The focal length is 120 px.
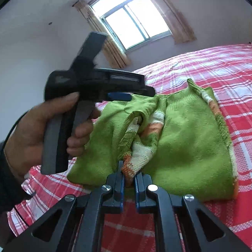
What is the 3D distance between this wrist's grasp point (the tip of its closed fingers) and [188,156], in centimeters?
7.5

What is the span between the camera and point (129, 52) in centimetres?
190.0

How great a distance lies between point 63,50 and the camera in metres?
2.09

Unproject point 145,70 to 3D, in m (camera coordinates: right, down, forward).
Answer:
(0.176, -0.514, 0.999)

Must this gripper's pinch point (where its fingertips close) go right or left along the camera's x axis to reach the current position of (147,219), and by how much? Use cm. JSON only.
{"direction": "right", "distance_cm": 2.1}

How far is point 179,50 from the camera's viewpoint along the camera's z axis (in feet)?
5.04

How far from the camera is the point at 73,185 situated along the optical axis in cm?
20.9

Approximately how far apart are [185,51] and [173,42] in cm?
25.1

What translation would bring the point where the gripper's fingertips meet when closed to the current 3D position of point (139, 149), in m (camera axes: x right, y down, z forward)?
(0.013, -0.019, 0.001)

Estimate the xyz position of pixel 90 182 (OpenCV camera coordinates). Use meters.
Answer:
(-0.050, 0.078, 0.149)

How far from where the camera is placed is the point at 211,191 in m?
0.08

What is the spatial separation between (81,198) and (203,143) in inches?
5.64

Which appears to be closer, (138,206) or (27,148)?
(138,206)

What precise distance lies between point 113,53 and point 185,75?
6.337ft

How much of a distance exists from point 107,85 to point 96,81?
1.4 cm

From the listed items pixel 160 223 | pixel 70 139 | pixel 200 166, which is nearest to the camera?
pixel 160 223

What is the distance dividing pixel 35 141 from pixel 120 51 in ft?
7.13

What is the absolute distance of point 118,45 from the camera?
178.9 cm

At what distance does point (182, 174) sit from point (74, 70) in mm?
170

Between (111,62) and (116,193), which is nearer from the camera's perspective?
(116,193)

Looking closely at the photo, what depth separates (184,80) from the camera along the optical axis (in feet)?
1.12

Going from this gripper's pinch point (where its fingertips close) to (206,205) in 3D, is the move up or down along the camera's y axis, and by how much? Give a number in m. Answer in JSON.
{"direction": "down", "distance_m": 0.035}

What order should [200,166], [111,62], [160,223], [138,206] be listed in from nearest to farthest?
[160,223]
[138,206]
[200,166]
[111,62]

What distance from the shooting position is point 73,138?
14.2 cm

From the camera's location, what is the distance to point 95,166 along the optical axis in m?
0.16

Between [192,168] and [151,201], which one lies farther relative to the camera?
[192,168]

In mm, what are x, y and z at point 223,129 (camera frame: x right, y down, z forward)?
(122, 2, 113)
